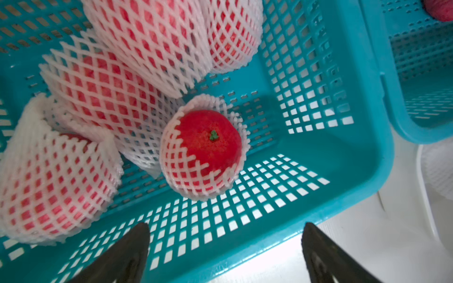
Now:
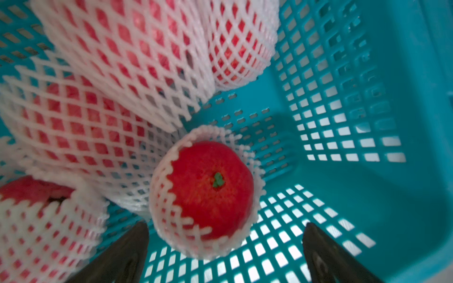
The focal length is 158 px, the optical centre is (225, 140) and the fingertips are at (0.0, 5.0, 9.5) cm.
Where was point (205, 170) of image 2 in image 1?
[203, 128]
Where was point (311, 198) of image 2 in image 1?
[288, 161]
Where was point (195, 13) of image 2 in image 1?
[197, 6]
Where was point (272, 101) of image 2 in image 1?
[260, 84]
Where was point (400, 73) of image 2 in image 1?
[346, 55]
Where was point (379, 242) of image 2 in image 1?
[332, 181]
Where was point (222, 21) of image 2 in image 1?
[218, 12]
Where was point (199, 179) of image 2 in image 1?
[200, 133]
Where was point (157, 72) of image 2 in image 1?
[170, 48]
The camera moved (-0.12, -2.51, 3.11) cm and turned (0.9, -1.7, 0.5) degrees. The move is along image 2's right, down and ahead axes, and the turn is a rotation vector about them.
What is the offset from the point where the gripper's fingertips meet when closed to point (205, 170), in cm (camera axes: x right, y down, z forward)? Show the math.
In image 1: (203, 128)
Lens distortion: small
Without the rotation = (203, 128) rotated by (-0.9, 1.7, -0.5) degrees = (208, 131)
Disparity in y = 131 - 170 = -39 px
Pixels from centre = 131 - 140 = -9 px
Depth = (focal length · move down - pixels from centre · move ahead) / disparity = (158 · (-2.51) - (-9) · 3.11) / (-39) = (-396.58 - (-27.99)) / (-39) = -368.59 / (-39) = 9.5 cm
Right of the camera = (x - centre x) · depth / focal length = (205 - 225) · 9.5 / 158 = -1.2 cm
Down from the camera = (y - centre y) · depth / focal length = (170 - 140) · 9.5 / 158 = 1.8 cm
From the fingertips = (right, down, depth) - fingertips = (-1.2, 1.8, 9.5) - (0.0, 5.0, 9.5) = (-1.2, -3.2, 0.0) cm
Between the fingers? no
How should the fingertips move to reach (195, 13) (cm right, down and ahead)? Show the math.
In image 1: (197, 6)
Lens distortion: small
Without the rotation = (197, 6) rotated by (-0.9, 1.7, -0.5) degrees = (201, 11)
Disparity in x = 201 - 195 = 6 px, too small to triangulate
Depth by eye ≈ 8.3 cm
Right of the camera ≈ -1.6 cm
Down from the camera ≈ -6.2 cm
From the fingertips = (right, down, depth) - fingertips = (-1.6, -6.2, 8.3) - (0.0, 5.0, 9.5) = (-1.6, -11.2, -1.2) cm
Between the fingers? no
